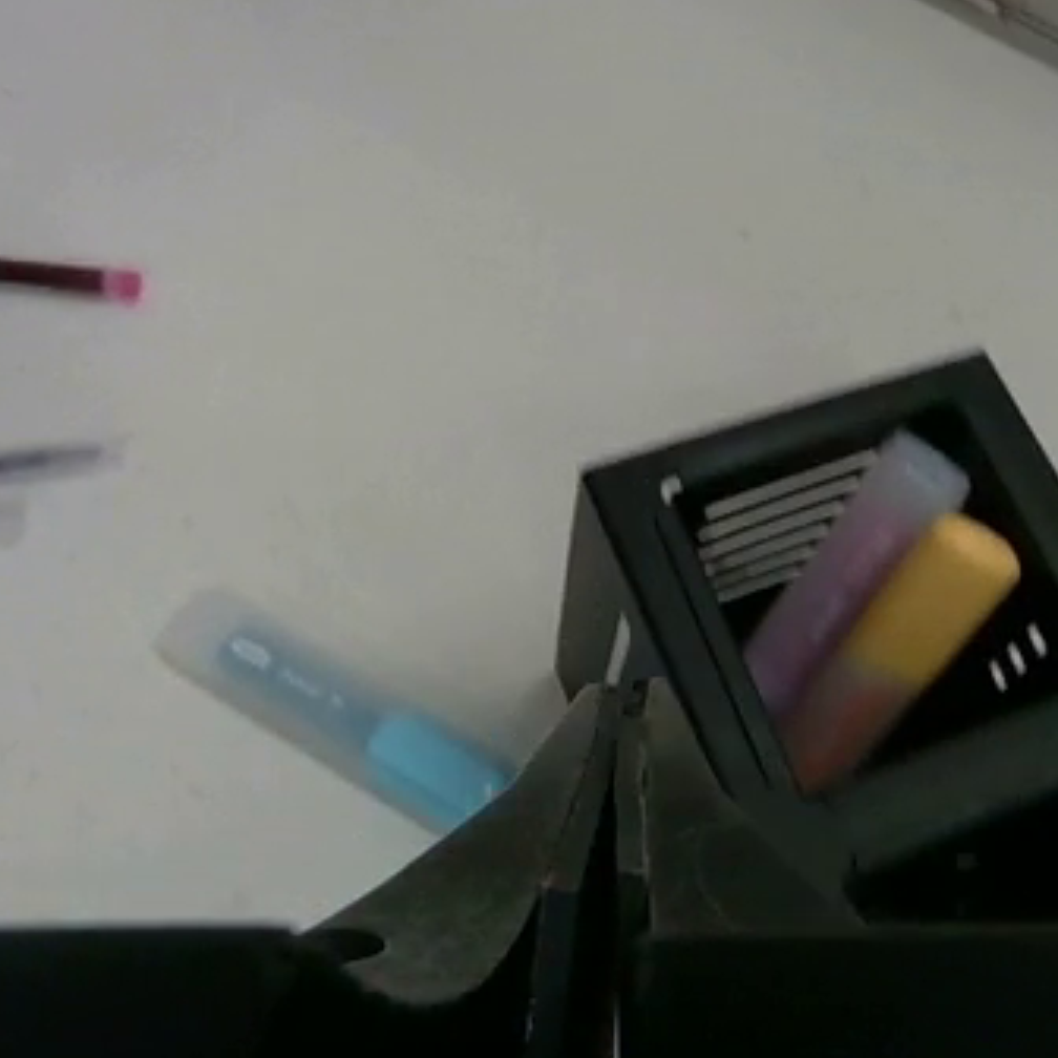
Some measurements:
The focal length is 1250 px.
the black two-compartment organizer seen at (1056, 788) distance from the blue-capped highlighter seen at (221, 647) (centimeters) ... 24
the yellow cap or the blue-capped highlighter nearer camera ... yellow cap
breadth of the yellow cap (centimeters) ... 2
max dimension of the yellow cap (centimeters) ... 4
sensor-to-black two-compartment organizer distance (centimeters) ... 26
